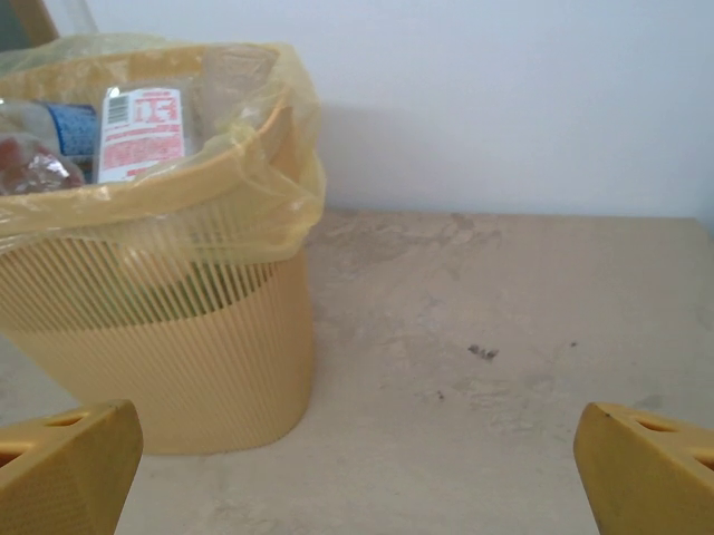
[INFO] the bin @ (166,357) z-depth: 30.6 cm
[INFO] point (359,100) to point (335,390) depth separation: 15.0 cm
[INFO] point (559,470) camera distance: 38.2 cm
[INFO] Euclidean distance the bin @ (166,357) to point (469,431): 28.0 cm
